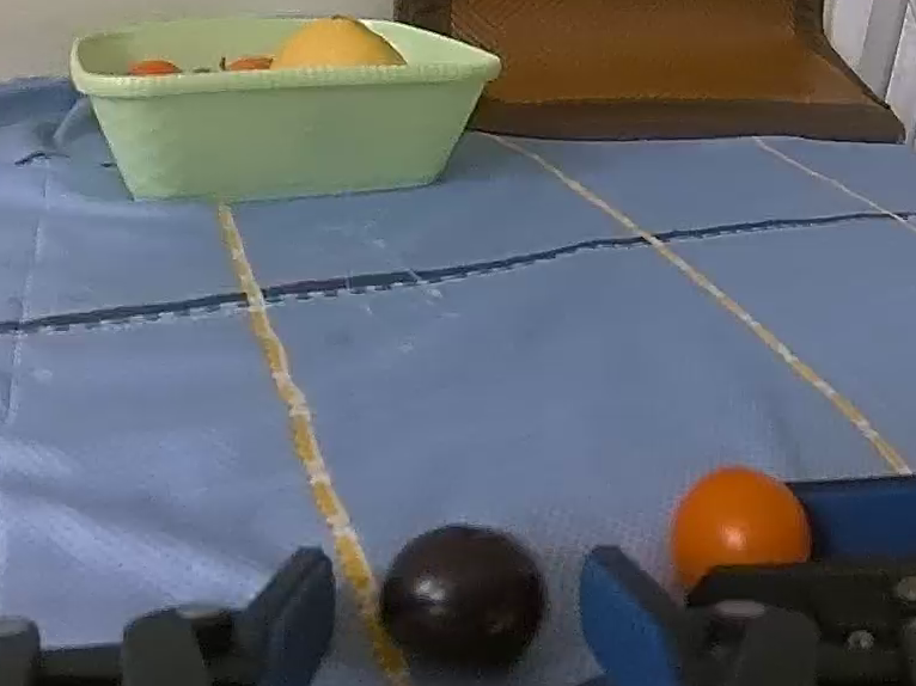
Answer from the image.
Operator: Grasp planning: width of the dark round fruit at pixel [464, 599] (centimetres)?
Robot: I'd say 2.8 cm.
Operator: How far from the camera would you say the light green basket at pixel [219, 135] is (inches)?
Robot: Approximately 12.2 in.
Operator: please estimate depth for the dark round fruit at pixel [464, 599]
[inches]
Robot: Close to 5.6 in.
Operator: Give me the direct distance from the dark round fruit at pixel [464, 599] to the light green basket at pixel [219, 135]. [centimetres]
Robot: ~22.4 cm
